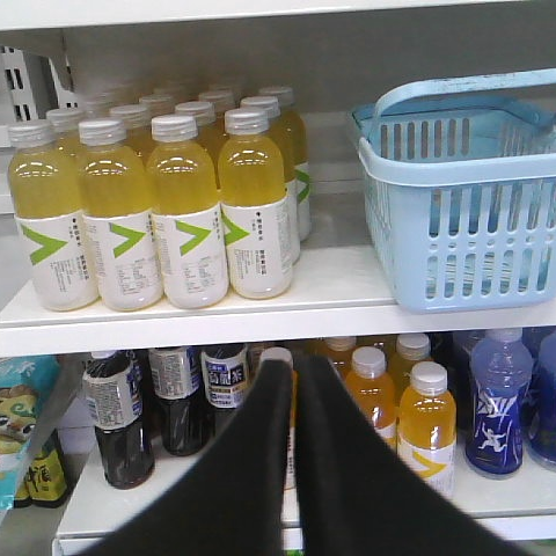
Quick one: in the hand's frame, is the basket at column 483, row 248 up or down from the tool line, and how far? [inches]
down: 4.2 in
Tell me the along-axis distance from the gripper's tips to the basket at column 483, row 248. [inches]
14.2 in
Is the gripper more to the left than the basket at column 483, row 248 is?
yes
